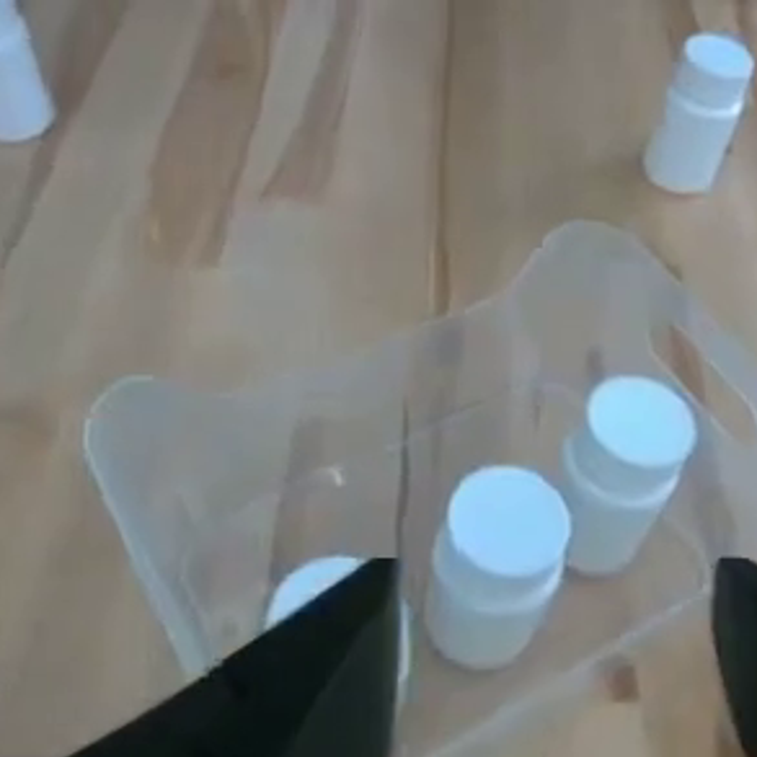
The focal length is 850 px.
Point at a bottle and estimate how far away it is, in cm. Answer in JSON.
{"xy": [693, 133], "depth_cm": 42.8}
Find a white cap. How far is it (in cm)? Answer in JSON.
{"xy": [716, 63], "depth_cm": 40.5}
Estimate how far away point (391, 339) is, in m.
0.371
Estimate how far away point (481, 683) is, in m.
0.291
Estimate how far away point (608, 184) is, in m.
0.455
